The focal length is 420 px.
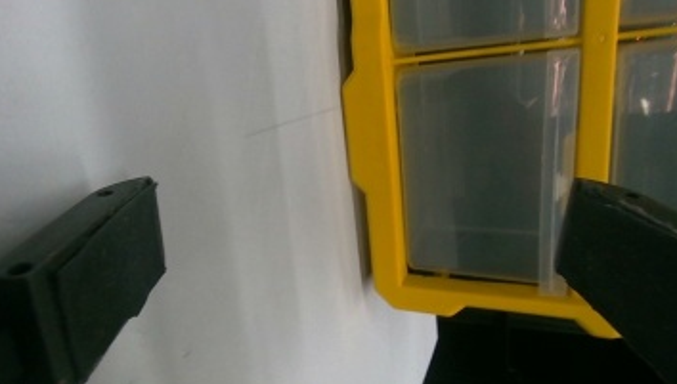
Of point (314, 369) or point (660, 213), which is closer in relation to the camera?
point (660, 213)

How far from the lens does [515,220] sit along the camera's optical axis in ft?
0.68

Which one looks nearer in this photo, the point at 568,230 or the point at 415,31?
the point at 568,230

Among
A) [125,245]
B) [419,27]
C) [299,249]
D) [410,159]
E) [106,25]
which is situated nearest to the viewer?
[125,245]

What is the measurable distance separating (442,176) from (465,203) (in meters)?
0.02

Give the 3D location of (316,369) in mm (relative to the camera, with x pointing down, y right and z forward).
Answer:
(82, -10, 193)

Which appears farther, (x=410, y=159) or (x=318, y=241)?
(x=410, y=159)

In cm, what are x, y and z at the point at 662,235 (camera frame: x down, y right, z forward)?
(0.7, 5.5, 7.2)

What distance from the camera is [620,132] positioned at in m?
0.18

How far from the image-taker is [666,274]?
0.07m

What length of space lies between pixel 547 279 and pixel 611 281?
0.430 ft

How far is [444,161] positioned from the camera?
21.3 cm

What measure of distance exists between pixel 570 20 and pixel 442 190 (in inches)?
3.69

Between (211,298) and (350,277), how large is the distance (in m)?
0.11

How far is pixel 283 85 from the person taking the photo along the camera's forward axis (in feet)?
0.54

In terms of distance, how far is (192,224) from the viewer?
0.393 feet

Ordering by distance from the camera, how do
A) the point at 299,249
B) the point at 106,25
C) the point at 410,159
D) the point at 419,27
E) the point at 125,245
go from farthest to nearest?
the point at 410,159 > the point at 419,27 > the point at 299,249 > the point at 106,25 > the point at 125,245

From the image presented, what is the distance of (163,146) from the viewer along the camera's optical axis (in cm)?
10.9

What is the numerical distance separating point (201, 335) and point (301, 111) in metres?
0.10

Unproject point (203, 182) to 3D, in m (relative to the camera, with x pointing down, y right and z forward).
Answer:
(-0.003, -0.041, 0.124)

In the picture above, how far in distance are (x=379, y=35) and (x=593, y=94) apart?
3.77 inches

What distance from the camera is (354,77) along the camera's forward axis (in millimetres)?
207

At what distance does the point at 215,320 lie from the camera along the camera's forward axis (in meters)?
0.13
